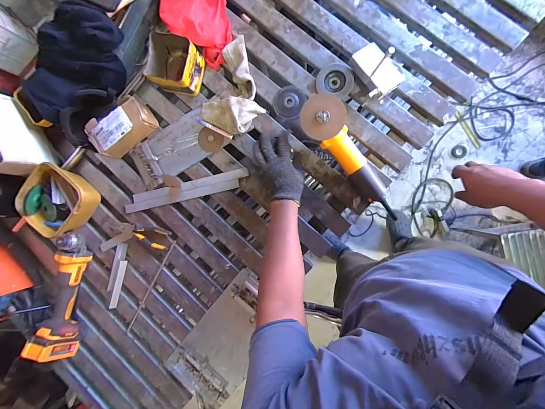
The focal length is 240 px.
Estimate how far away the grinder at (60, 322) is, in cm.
69.0
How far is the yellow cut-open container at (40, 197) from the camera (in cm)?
68.0
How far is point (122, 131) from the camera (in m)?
0.63
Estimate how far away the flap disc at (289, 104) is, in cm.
65.4
